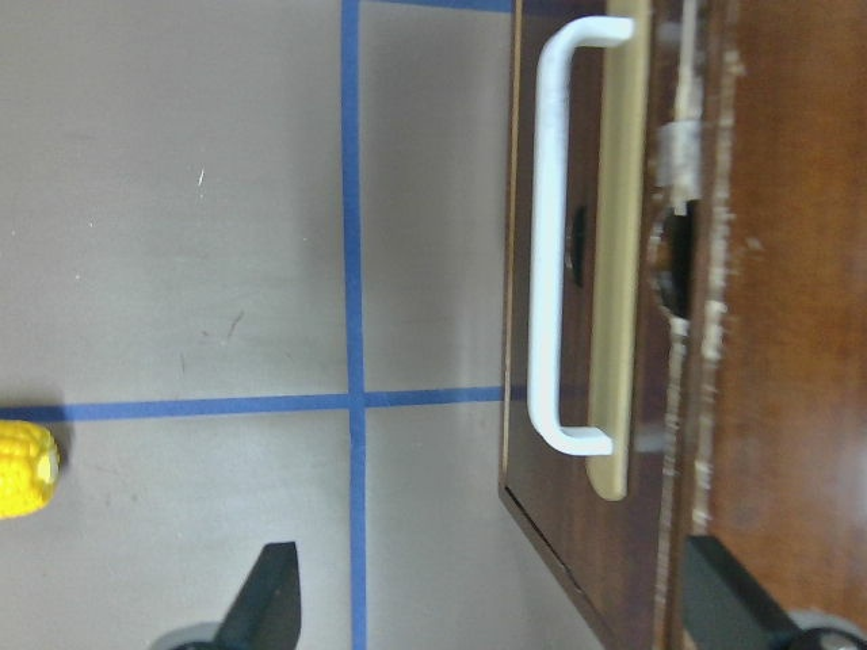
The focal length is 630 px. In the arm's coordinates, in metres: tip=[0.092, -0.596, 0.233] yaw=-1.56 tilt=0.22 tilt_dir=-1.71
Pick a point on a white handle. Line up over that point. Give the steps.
White handle: at (552, 244)
Going straight down, the gripper lands at: (376, 367)
Error right in the image ≈ 0.051 m
Error up in the image ≈ 0.076 m
Image right, in the arm's axes = (cos(yaw), sin(yaw)) = (cos(-1.56), sin(-1.56)) = (0.011, -1.000)
Image up, in the arm's axes = (-sin(yaw), cos(yaw)) = (1.000, 0.011)
Move = error right × image right + error up × image up = 0.051 × (0.011, -1.000) + 0.076 × (1.000, 0.011) = (0.077, -0.050) m
Goal = tip + move = (0.092, -0.596) + (0.077, -0.050) = (0.169, -0.646) m
Distance to move = √(0.077² + (-0.050)²) = 0.092 m
Lined up before moving (within 0.02 m)? 0.092 ≥ 0.02, so no
